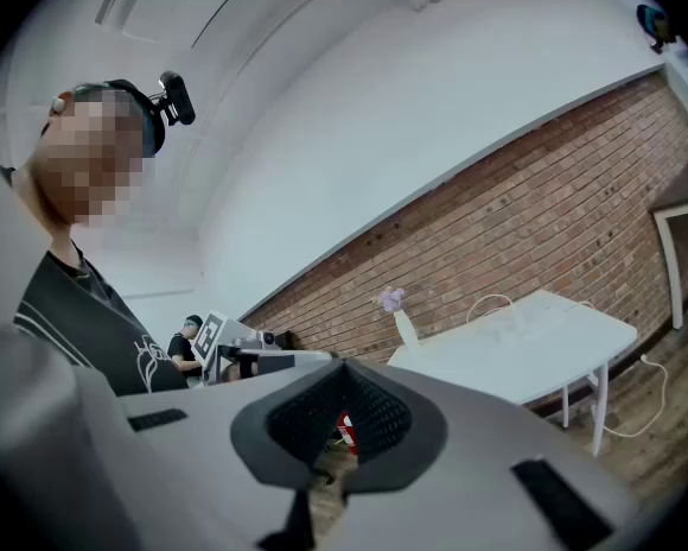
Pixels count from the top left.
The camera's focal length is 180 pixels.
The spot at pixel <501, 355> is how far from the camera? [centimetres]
Estimated at 42.8 centimetres.
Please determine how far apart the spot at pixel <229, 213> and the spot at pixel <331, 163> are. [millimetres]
About 1441 millimetres.
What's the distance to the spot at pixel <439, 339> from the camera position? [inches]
Its depth is about 32.4 inches.
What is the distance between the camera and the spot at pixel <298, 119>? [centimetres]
114.4 centimetres, roughly.
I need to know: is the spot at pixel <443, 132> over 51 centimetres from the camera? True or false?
True.
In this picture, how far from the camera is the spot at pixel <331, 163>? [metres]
Depth: 1.005 metres.
